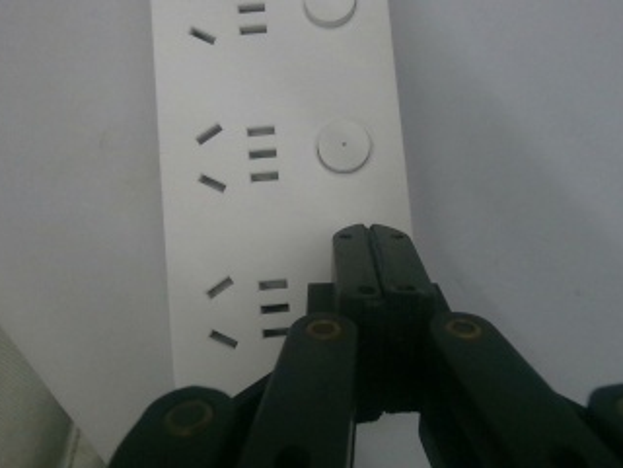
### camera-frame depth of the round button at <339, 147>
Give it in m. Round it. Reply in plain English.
The z-distance from the camera to the round button at <339, 147> is 0.11 metres.

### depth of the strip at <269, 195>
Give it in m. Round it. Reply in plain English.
The z-distance from the camera to the strip at <269, 195> is 0.11 metres.

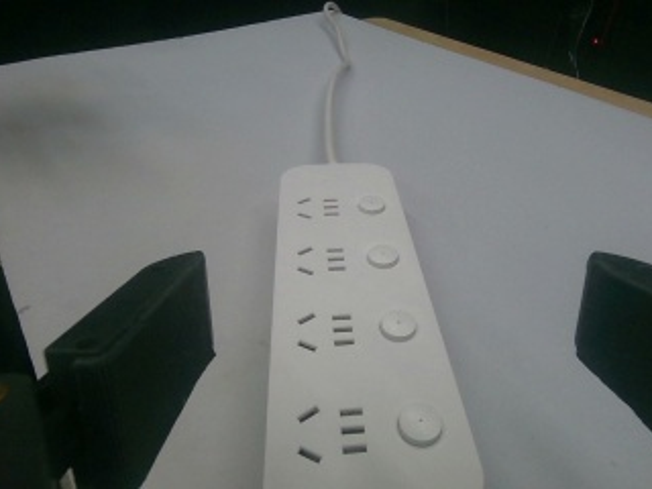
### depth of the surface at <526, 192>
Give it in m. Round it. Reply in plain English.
The z-distance from the camera to the surface at <526, 192> is 0.31 metres.

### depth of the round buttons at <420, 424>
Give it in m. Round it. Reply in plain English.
The z-distance from the camera to the round buttons at <420, 424> is 0.14 metres.

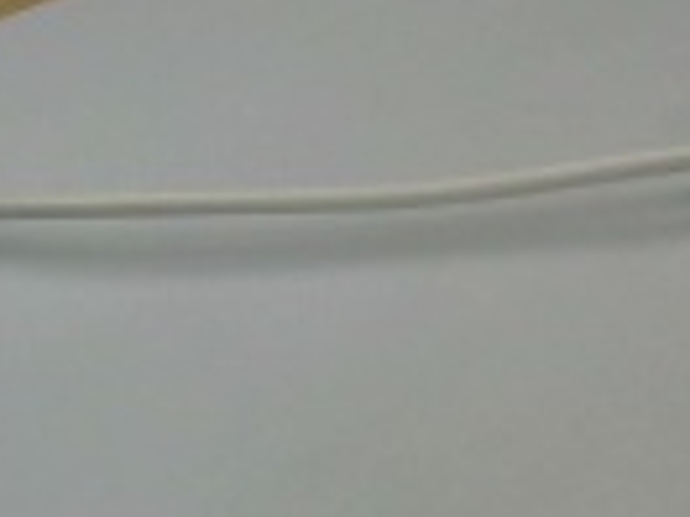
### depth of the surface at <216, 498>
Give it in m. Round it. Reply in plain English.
The z-distance from the camera to the surface at <216, 498> is 0.24 metres.

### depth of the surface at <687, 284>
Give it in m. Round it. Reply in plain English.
The z-distance from the camera to the surface at <687, 284> is 0.29 metres.

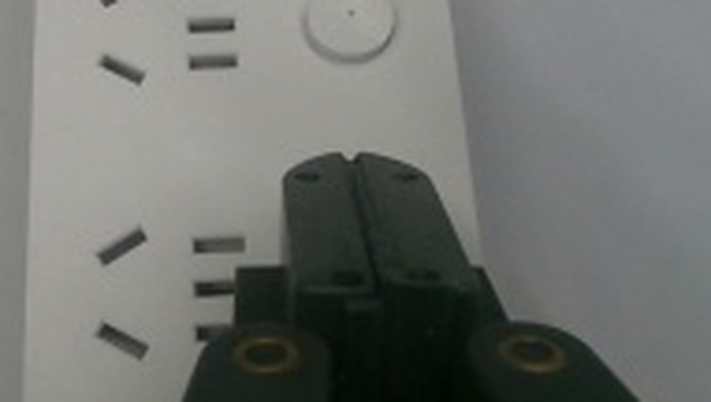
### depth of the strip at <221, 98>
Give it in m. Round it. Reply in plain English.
The z-distance from the camera to the strip at <221, 98> is 0.12 metres.

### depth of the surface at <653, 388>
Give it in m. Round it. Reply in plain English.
The z-distance from the camera to the surface at <653, 388> is 0.15 metres.

